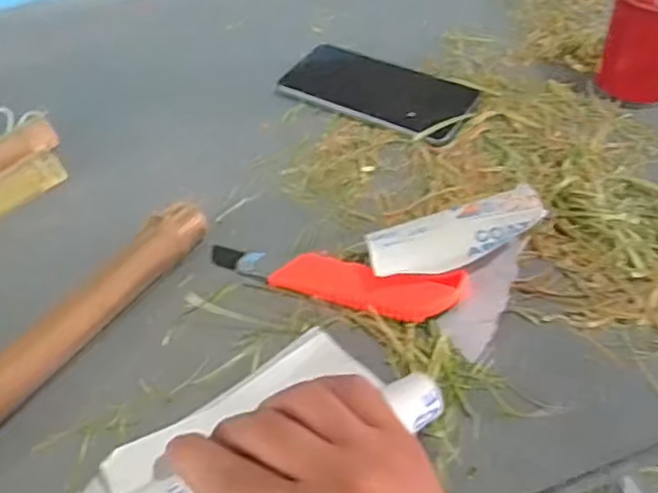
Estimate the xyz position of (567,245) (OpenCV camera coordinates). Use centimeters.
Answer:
(15.5, 0.0, 42.6)

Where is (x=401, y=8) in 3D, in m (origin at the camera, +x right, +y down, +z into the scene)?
(0.070, -0.230, 0.634)

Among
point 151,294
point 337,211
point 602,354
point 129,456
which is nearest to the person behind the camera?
point 129,456

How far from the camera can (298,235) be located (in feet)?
1.500

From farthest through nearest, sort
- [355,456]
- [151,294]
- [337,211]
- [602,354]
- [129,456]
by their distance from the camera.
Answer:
[337,211], [151,294], [602,354], [129,456], [355,456]

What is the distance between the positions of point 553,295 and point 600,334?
0.115 feet

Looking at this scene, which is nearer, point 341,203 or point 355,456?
point 355,456

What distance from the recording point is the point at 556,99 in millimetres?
529

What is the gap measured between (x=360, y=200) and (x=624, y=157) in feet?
0.640

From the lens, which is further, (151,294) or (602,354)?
(151,294)

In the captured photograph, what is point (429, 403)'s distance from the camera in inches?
12.63

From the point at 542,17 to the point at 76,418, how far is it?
0.523 m

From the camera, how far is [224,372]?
0.385 meters

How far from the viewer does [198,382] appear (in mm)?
381

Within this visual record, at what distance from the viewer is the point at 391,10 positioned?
2.075 feet

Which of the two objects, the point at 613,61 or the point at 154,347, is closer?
the point at 154,347

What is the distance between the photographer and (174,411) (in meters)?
0.371

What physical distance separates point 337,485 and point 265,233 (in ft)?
0.768

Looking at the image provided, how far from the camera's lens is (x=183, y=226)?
16.91 inches

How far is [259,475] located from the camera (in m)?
0.268

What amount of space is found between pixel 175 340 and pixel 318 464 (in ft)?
0.542

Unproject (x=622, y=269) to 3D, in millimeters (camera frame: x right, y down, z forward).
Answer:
(182, 15, 406)

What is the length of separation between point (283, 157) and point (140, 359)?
0.194m
